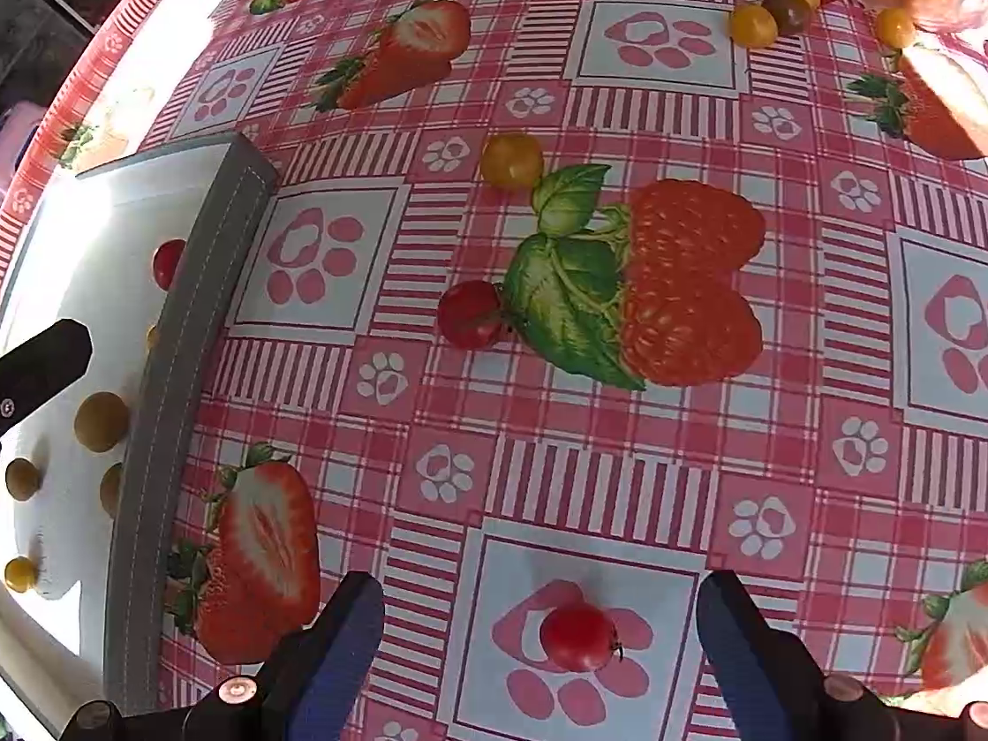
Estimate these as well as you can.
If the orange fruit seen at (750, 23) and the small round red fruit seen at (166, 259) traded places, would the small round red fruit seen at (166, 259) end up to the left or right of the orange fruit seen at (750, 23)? Right
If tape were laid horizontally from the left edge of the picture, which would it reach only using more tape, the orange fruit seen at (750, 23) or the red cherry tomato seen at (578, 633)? The orange fruit
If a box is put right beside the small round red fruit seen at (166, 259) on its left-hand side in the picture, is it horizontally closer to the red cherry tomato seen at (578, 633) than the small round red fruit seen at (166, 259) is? No
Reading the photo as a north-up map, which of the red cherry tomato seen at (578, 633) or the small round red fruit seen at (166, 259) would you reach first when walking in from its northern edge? The small round red fruit
